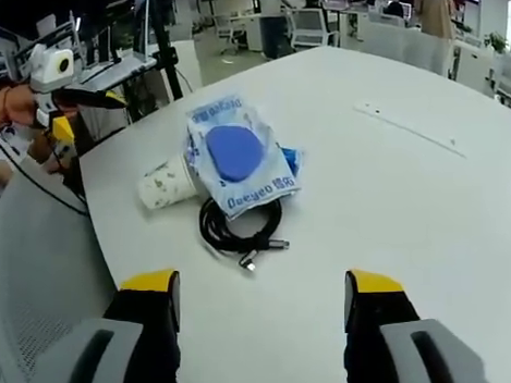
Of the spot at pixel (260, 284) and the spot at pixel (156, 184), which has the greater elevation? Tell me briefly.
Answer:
It's the spot at pixel (156, 184).
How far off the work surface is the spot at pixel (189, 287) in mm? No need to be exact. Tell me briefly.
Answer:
It's 0 mm up.
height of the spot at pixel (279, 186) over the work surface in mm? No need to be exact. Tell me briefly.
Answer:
Its height is 41 mm.
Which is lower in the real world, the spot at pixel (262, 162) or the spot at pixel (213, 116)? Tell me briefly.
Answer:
It's the spot at pixel (262, 162).
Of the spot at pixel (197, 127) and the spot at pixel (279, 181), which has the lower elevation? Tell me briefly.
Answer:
It's the spot at pixel (279, 181).
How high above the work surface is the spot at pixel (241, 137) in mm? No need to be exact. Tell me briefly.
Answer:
It's 57 mm up.
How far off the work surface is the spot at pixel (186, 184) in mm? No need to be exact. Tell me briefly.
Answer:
Its height is 44 mm.
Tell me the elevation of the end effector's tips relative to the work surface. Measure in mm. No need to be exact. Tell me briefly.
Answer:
The drop is 120 mm.
